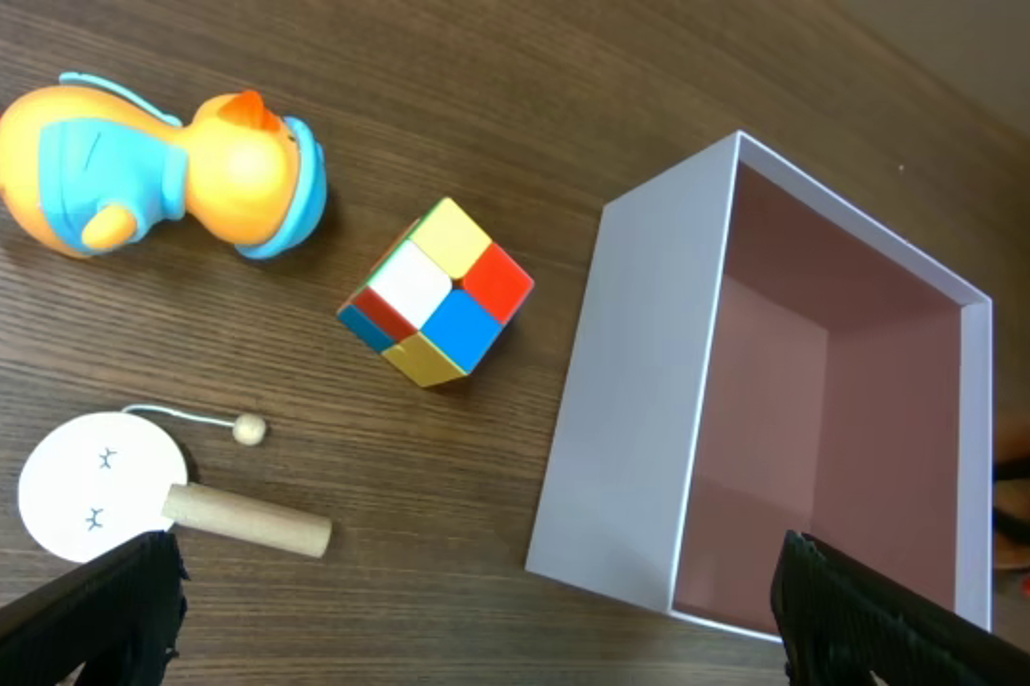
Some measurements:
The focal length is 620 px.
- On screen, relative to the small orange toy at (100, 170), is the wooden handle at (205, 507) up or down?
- down
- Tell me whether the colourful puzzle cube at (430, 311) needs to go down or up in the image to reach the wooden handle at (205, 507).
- down
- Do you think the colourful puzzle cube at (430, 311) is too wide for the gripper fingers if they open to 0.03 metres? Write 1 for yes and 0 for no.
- 1
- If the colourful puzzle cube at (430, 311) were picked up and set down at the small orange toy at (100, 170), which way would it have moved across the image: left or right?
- left
